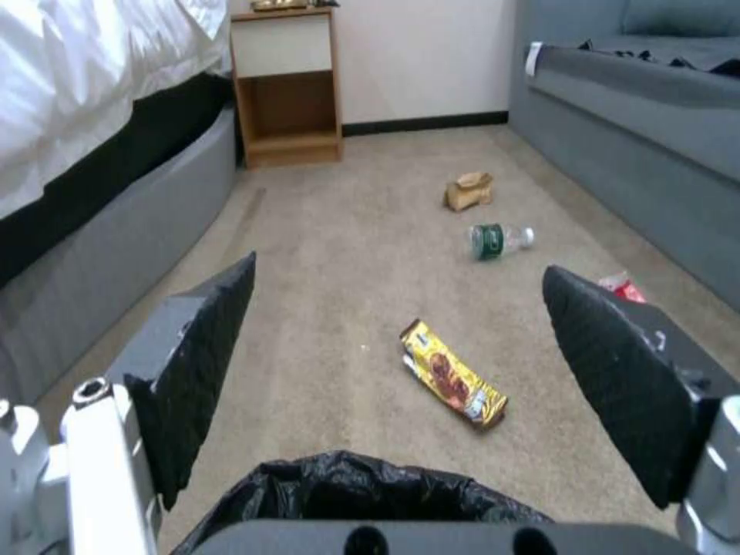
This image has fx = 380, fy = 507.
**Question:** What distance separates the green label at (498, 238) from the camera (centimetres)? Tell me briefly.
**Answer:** Maybe 89.6 cm.

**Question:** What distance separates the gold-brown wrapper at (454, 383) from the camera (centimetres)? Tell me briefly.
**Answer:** Maybe 62.3 cm.

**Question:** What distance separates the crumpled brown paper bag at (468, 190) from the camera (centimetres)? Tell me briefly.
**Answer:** Maybe 115.6 cm.

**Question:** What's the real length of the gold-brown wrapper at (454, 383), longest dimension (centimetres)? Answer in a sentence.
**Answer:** My estimate is 20.7 cm.

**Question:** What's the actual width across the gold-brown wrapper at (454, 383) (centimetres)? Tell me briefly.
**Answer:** About 7.1 cm across.

